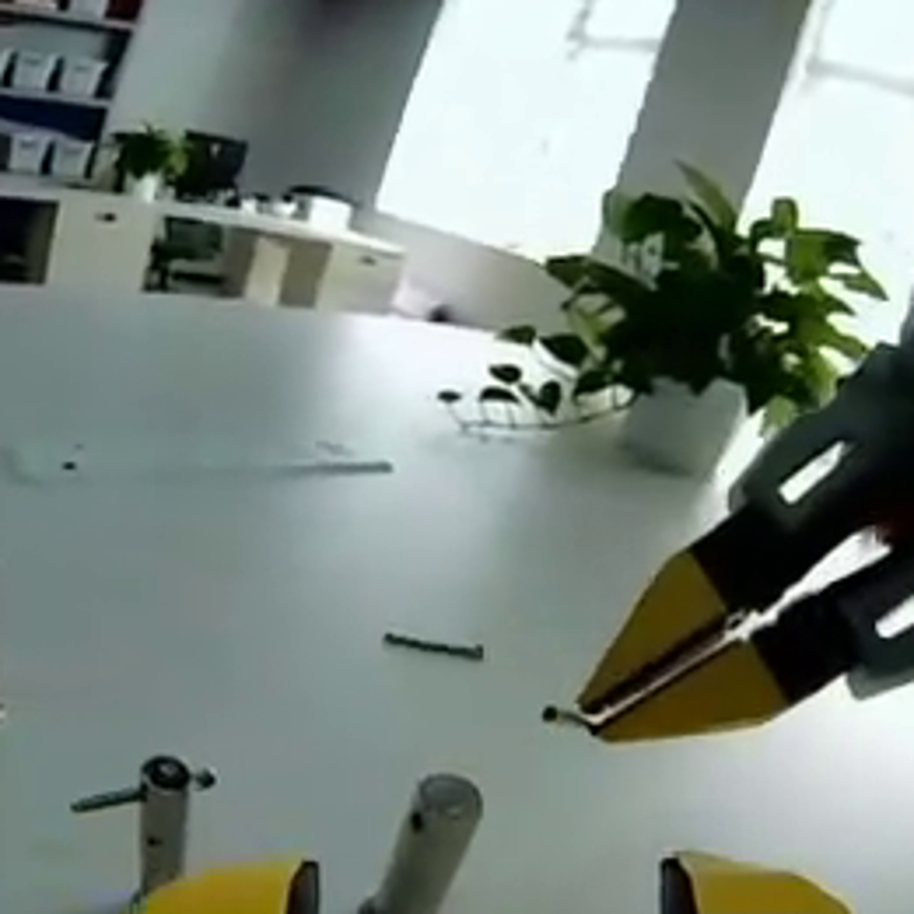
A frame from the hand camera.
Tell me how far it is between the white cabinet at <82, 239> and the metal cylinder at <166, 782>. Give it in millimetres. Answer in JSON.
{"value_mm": 2798}
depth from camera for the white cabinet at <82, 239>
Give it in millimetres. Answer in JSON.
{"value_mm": 2312}
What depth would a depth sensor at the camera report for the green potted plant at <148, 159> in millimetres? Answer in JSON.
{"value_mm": 2669}
